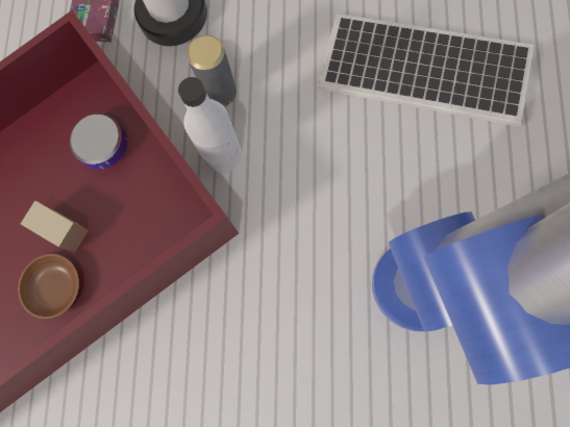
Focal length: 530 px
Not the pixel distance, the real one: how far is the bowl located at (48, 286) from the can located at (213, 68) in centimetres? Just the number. 41
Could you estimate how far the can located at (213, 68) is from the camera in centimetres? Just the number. 71
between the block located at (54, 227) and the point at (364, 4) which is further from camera point at (364, 4)
